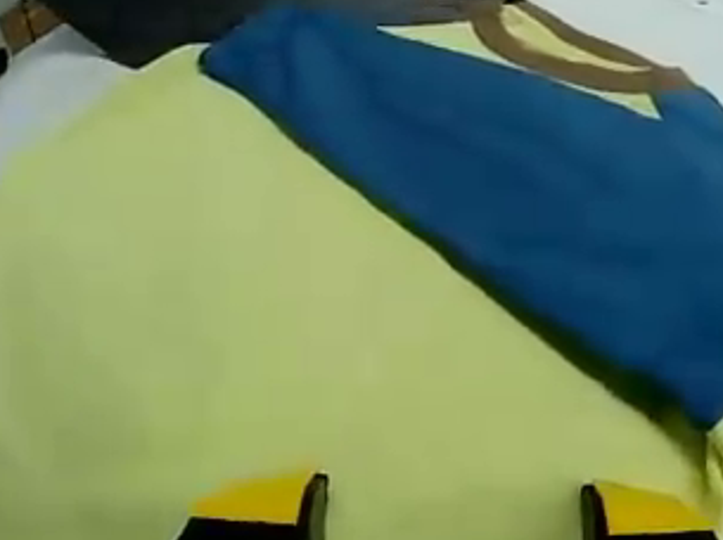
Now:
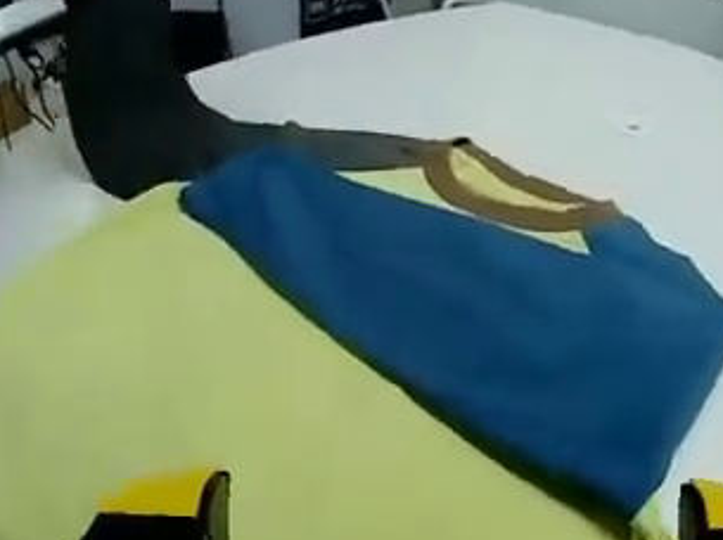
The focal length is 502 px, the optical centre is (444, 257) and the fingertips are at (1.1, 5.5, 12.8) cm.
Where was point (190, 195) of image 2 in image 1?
[210, 56]
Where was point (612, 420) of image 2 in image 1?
[687, 311]
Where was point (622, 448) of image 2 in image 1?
[699, 345]
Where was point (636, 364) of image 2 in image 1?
[713, 248]
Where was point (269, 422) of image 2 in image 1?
[305, 303]
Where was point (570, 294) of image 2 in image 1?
[639, 162]
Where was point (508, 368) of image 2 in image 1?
[570, 238]
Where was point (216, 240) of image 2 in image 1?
[239, 100]
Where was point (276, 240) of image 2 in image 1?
[306, 98]
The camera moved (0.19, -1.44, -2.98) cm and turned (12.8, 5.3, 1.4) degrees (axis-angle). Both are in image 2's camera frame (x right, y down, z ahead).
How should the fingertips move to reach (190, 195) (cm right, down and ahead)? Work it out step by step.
Match in image 1: (210, 56)
Lens distortion: too large to triangulate
Depth ≈ 28.3 cm
Right of the camera ≈ -15.9 cm
Down from the camera ≈ -3.9 cm
From the fingertips = (right, down, depth) - fingertips = (-15.9, -3.9, 28.3) - (1.1, 5.5, 12.8) = (-17.0, -9.4, 15.5) cm
Would the fingertips close on that exact spot? no
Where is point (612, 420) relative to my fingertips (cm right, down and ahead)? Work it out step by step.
Match in image 1: (687, 311)
Lens distortion: too large to triangulate
Depth ≈ 17.6 cm
Right of the camera ≈ 6.4 cm
Down from the camera ≈ 6.2 cm
From the fingertips = (right, down, depth) - fingertips = (6.4, 6.2, 17.6) - (1.1, 5.5, 12.8) = (5.3, 0.7, 4.8) cm
Would the fingertips close on that exact spot? no
